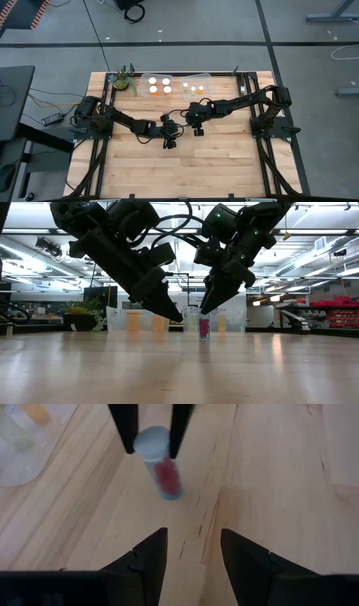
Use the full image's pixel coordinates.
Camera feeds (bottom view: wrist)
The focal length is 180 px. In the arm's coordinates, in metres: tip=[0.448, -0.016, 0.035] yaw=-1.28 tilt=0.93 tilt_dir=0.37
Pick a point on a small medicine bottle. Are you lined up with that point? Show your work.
Small medicine bottle: pixel (166, 478)
Spot straight below the gripper: (199, 558)
Gap right in the image: about -0.022 m
Gap up in the image: about 0.053 m
Image right, in the arm's axes = (cos(yaw), sin(yaw)) = (cos(-1.28), sin(-1.28)) = (0.287, -0.958)
Image up, in the arm's axes = (-sin(yaw), cos(yaw)) = (0.958, 0.287)
Move = gap right * image right + gap up * image up = -0.022 * (0.287, -0.958) + 0.053 * (0.958, 0.287) = (0.044, 0.036) m
Target = tip + move = (0.448, -0.016) + (0.044, 0.036) = (0.492, 0.020) m
Distance to move = sqrt(0.044^2 + 0.036^2) = 0.057 m
Lined up (within 0.02 m)? 0.057 >= 0.02, so no
